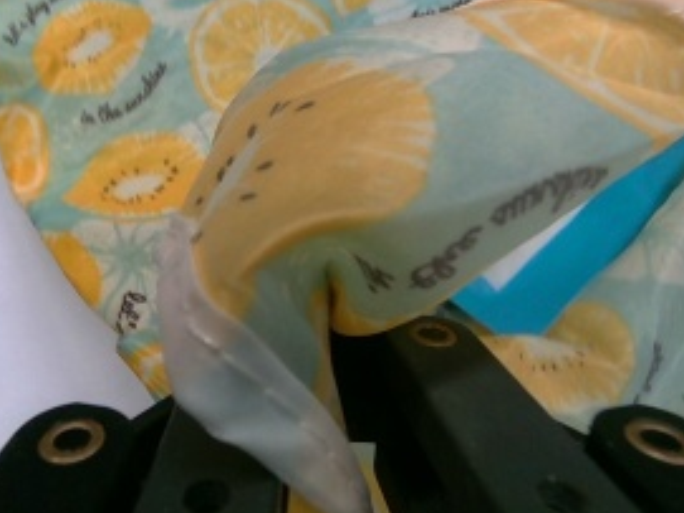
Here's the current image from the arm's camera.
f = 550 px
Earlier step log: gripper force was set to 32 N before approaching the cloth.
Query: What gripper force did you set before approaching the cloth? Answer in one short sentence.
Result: The gripper force was set to 32 N.
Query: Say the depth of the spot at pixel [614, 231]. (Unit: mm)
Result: Approximately 167 mm.
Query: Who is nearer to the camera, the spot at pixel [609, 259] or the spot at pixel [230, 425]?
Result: The spot at pixel [230, 425].
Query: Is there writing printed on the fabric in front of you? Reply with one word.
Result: Yes
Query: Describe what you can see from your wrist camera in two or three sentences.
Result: A thin, light teal fabric printed with yellow fruit slices and dark cursive writing fills most of the view, and part of it is bunched up near the black gripper parts at the bottom. A bright blue strip shows at the right, and a plain white surface is visible at the left.
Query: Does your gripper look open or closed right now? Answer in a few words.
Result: Mostly closed, pinching some fabric.
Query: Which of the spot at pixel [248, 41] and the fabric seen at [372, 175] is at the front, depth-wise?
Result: The fabric seen at [372, 175].
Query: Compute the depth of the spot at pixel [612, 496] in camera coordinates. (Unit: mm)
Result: Approximately 54 mm.
